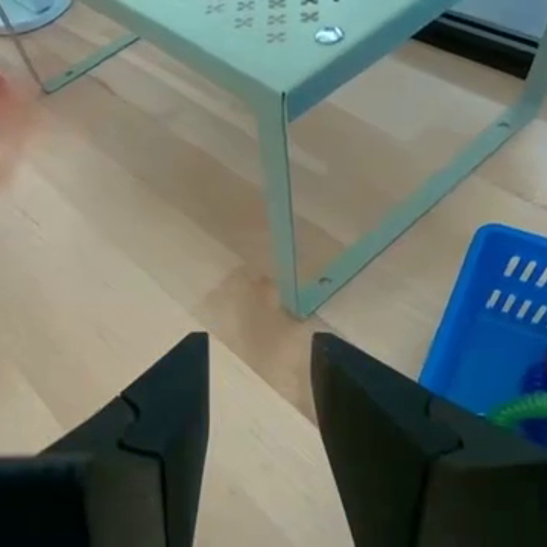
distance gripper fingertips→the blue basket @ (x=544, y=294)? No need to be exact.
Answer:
~7 inches.
